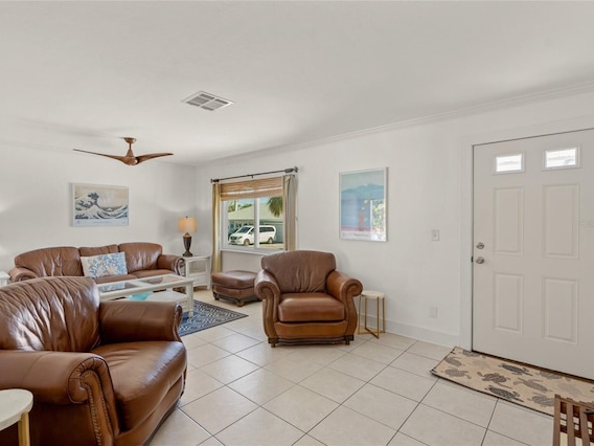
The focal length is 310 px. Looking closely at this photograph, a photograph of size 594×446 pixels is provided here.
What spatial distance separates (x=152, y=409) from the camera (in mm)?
1633

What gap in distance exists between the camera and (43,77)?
2.29 metres

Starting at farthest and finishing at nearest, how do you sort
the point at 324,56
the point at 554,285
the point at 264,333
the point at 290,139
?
the point at 290,139, the point at 264,333, the point at 554,285, the point at 324,56

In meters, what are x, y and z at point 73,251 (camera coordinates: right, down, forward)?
(-3.35, 0.43, 4.47)

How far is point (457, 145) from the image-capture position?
10.7 ft

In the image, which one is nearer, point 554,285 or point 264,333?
point 554,285

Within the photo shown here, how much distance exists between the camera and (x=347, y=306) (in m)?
3.27

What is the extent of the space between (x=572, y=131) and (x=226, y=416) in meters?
3.54

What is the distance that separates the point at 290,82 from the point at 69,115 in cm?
242

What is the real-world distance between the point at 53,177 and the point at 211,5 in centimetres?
444

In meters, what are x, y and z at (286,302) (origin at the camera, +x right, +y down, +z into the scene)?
(-0.12, 0.84, 3.28)

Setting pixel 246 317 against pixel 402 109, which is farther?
pixel 246 317

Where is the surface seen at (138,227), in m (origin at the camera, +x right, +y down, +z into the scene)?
(-2.92, 0.08, 5.53)

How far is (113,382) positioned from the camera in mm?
1543

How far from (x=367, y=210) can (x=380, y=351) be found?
1.62 meters

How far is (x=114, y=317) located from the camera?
7.12 ft

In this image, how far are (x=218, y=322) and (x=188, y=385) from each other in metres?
1.50

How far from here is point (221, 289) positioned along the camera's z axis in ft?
16.1

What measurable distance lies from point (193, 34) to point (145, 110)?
153 cm

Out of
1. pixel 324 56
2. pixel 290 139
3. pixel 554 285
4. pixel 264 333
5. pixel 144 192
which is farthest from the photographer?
pixel 144 192

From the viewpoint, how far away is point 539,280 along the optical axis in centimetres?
286

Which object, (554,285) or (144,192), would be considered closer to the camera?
(554,285)

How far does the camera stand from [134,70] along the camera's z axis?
7.33 feet
